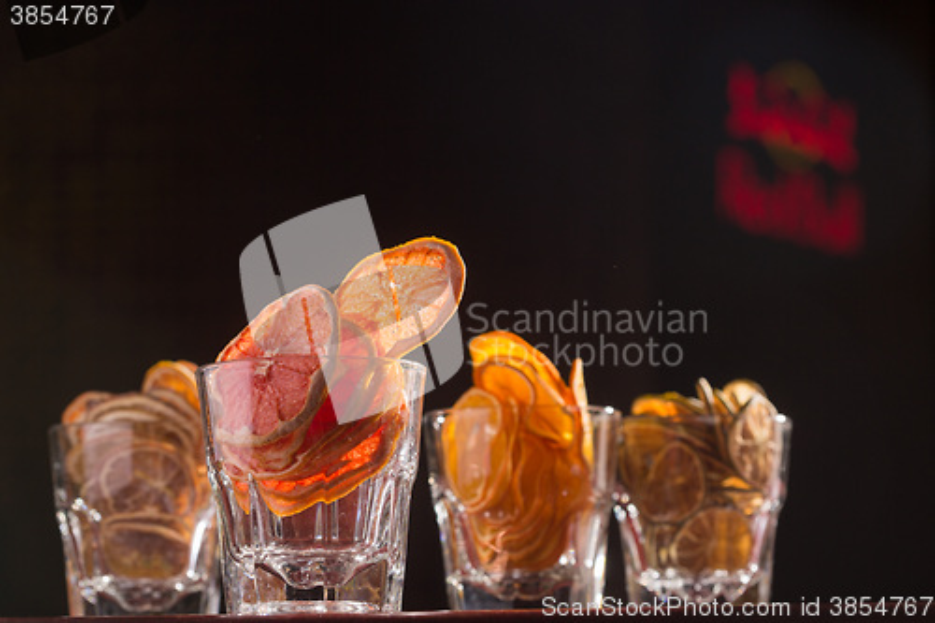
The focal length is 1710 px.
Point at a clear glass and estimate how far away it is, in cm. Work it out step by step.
Position in the image: (313, 479)
Edges: (313, 358), (313, 610)
Span in pixels = 610 - 358 = 252 px
Physical span ≈ 10.4 cm
Distance from the camera = focal length * physical span / span in pixels = 1710 * 10.4 / 252 = 70.6 cm
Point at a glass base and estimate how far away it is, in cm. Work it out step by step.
Position in the image: (315, 597)
Edges: (227, 592), (401, 590)
Span in pixels = sqrt((401 - 227)^2 + (592 - 590)^2) = 174 px
Physical span ≈ 7.2 cm
Distance from the camera = focal length * physical span / span in pixels = 1710 * 7.2 / 174 = 70.8 cm
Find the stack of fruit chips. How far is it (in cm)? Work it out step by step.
Position in the image: (330, 376)
Edges: (236, 494), (442, 240)
Span in pixels = sqrt((442 - 236)^2 + (494 - 240)^2) = 327 px
Physical span ≈ 13.3 cm
Distance from the camera = focal length * physical span / span in pixels = 1710 * 13.3 / 327 = 69.6 cm
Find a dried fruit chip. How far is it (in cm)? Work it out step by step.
Position in the image: (402, 294)
Edges: (356, 322), (460, 259)
Span in pixels = sqrt((460 - 356)^2 + (322 - 259)^2) = 122 px
Physical span ≈ 5.4 cm
Distance from the camera = focal length * physical span / span in pixels = 1710 * 5.4 / 122 = 75.7 cm
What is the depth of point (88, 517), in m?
0.965
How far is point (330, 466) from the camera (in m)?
0.692
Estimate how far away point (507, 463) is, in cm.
89.6
